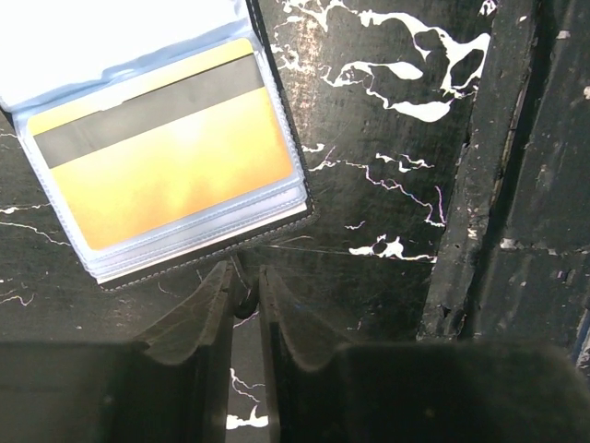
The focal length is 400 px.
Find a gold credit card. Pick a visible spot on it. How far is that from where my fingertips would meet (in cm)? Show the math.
Where the fingertips would meet: pixel (244, 272), depth ≈ 14.9 cm
Gold credit card: pixel (164, 145), depth ≈ 15.0 cm
Forward = object depth - fingertip depth = 15.0 - 14.9 = 0.1 cm
Right of the fingertips ≈ -3.0 cm
Down from the fingertips ≈ -4.8 cm
Straight-line distance = √(forward² + right² + down²) = √(0.1² + (-3.0)² + (-4.8)²) = 5.7 cm
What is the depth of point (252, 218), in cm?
16.8
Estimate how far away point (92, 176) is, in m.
0.15
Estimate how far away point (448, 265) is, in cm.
20.6
